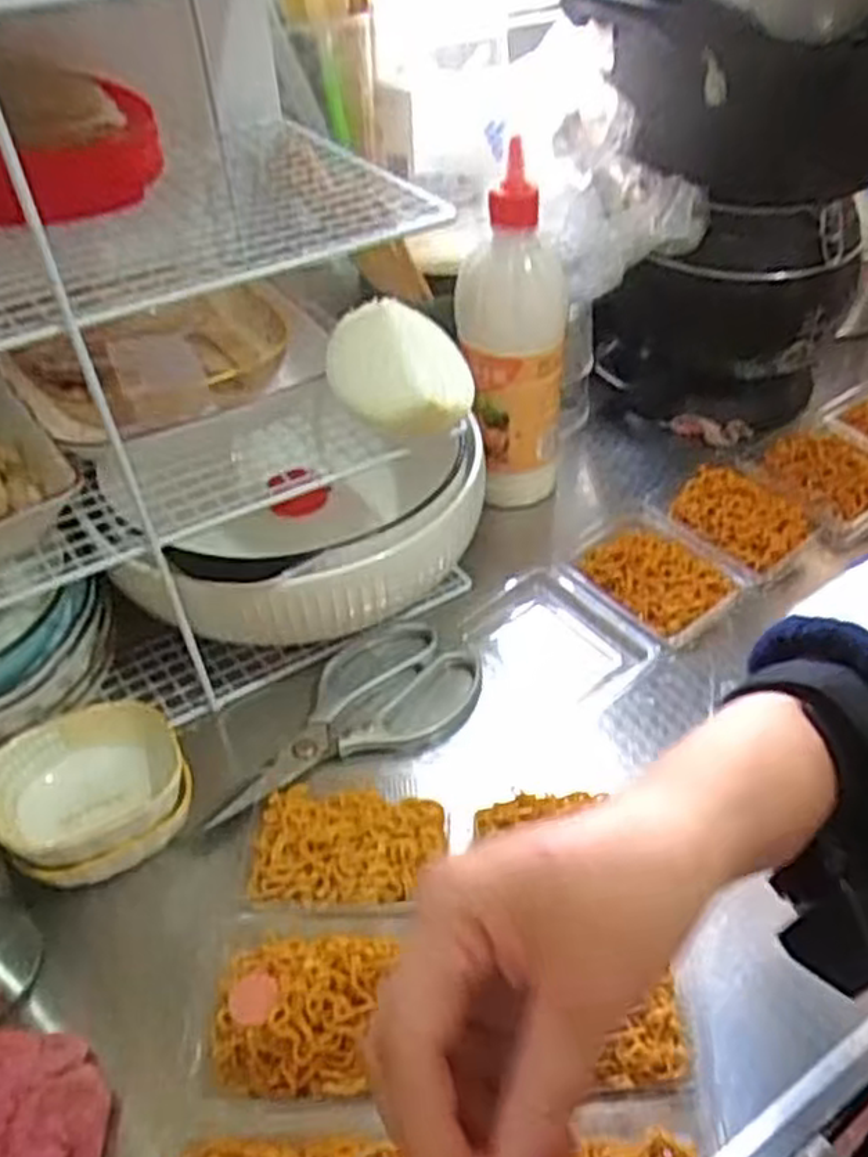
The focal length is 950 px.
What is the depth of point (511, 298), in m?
0.616
